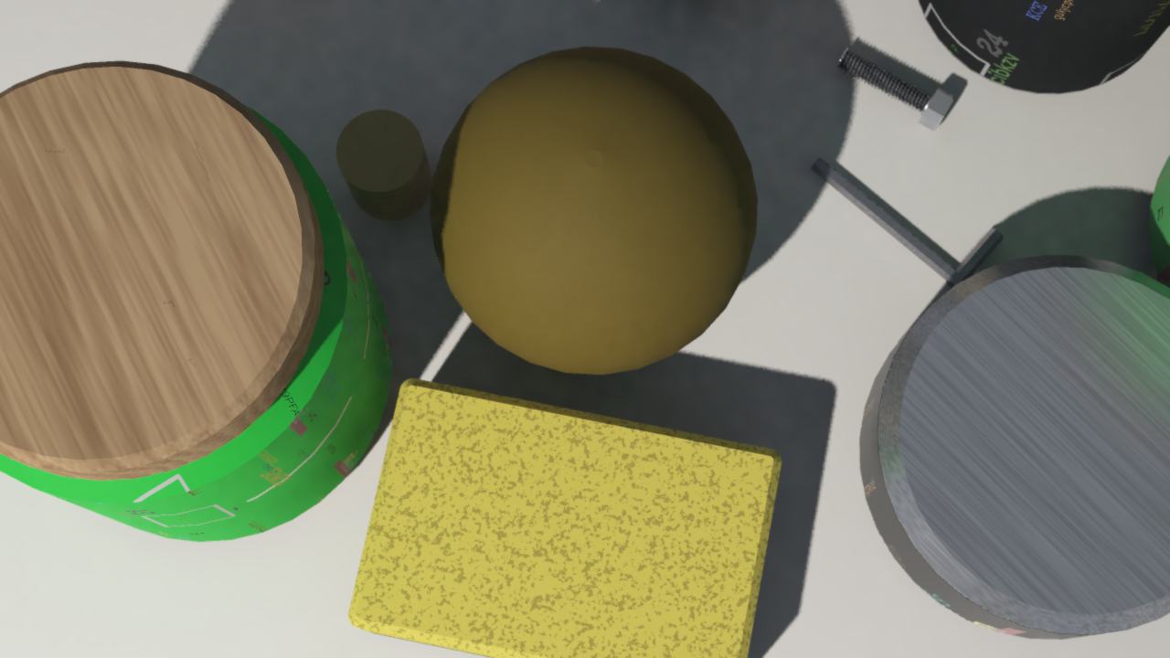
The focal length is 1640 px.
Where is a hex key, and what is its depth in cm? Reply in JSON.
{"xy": [905, 234], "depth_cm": 40.3}
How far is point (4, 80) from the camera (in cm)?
41.6
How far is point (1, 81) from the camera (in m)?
0.416
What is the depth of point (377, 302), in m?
0.377
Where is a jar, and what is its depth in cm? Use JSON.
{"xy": [176, 307], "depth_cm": 29.9}
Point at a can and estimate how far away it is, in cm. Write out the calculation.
Location: (1030, 449)
Edge pixels: (1014, 260), (1014, 634)
Apparent span = 634 - 260 = 374 px
Physical span ≈ 8.3 cm
Depth = focal length * physical span / apparent span = 1640 * 8.3 / 374 = 36.4 cm
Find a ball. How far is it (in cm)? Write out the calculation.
Location: (593, 210)
Edge pixels: (533, 59), (654, 362)
Apparent span = sqrt((654 - 533)^2 + (362 - 59)^2) = 326 px
Physical span ≈ 7.0 cm
Depth = focal length * physical span / apparent span = 1640 * 7.0 / 326 = 35.2 cm
